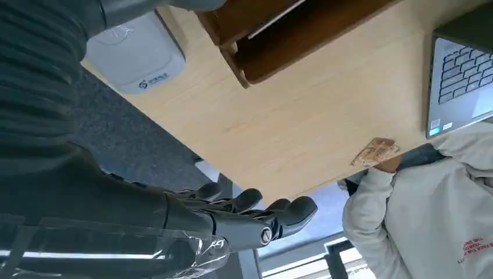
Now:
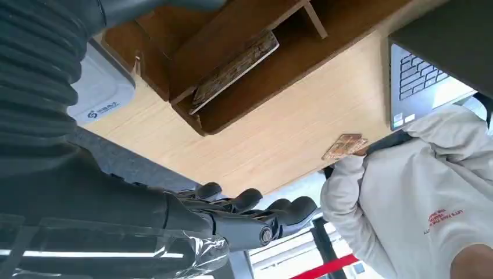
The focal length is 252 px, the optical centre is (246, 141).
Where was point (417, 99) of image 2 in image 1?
[457, 104]
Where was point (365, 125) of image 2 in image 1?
[399, 130]
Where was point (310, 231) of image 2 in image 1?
[324, 258]
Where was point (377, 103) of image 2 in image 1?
[413, 107]
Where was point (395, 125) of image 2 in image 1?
[431, 132]
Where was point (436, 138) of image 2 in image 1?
[471, 158]
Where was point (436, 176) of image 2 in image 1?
[472, 201]
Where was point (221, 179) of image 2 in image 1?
[248, 175]
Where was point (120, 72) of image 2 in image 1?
[174, 42]
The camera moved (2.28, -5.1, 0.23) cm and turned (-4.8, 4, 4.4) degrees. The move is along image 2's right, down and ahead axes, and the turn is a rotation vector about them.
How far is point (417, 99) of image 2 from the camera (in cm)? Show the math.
Match in image 1: (457, 104)
Lens distortion: small
With the camera's turn undone = (457, 104) rotated by (4.8, -4, -4.4) degrees = (428, 70)
Parallax in y = 70 - 99 = -29 px
Pixels from centre = 70 - 141 = -71 px
Depth = (focal length × move down - pixels from centre × move ahead) / parallax = (252 × (-5.1) - (-71) × 0.23) / (-29) = (-1285.2 - (-16.33)) / (-29) = -1268.87 / (-29) = 43.8 cm
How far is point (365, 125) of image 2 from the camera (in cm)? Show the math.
Match in image 1: (399, 130)
Lens distortion: small
With the camera's turn undone = (399, 130) rotated by (4.8, -4, -4.4) degrees = (375, 99)
Parallax in y = 99 - 125 = -26 px
Pixels from centre = 99 - 141 = -42 px
Depth = (focal length × move down - pixels from centre × move ahead) / parallax = (252 × (-5.1) - (-42) × 0.23) / (-26) = (-1285.2 - (-9.66)) / (-26) = -1275.54 / (-26) = 49.1 cm
